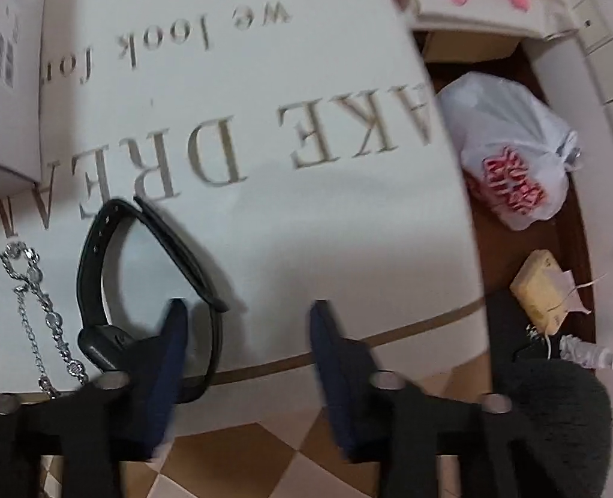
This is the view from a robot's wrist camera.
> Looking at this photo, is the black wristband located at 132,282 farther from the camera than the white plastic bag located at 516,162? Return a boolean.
false
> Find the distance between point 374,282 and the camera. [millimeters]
approximately 148 mm
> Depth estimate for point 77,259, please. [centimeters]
approximately 13.1 cm
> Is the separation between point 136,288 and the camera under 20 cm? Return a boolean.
true
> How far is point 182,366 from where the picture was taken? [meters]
approximately 0.096 m
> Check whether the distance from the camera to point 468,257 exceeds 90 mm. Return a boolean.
true
